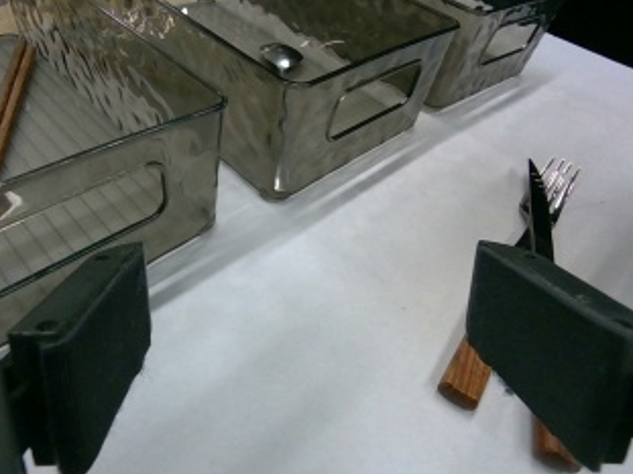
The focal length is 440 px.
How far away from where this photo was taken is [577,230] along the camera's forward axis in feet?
0.961

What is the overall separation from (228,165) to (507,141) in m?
0.219

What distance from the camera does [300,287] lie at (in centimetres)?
21.8

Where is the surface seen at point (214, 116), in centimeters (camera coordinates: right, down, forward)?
(-4.2, -4.9, 17.8)

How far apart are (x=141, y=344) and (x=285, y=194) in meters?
0.169

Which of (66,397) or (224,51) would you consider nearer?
(66,397)

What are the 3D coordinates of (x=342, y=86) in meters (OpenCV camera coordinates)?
(0.013, -0.076, 0.224)

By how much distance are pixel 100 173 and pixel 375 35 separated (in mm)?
250

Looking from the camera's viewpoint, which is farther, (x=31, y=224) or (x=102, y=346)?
(x=31, y=224)

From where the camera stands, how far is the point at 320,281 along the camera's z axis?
0.733 feet

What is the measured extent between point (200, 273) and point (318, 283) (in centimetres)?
5.9

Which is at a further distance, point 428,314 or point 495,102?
point 495,102

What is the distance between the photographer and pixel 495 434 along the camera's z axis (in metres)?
0.189

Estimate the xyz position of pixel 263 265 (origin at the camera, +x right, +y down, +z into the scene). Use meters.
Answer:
(-0.027, 0.014, 0.223)

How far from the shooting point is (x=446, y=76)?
0.336m

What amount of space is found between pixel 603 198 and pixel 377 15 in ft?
0.669

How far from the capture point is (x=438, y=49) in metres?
0.283

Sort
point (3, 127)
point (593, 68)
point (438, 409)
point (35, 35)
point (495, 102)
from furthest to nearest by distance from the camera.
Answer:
point (593, 68), point (495, 102), point (35, 35), point (3, 127), point (438, 409)

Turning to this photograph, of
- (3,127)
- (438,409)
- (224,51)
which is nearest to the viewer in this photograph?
(438,409)

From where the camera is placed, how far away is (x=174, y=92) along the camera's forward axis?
8.05 inches

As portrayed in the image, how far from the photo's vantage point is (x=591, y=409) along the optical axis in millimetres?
73

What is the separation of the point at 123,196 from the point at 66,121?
81 mm

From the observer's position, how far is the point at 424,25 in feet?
0.983
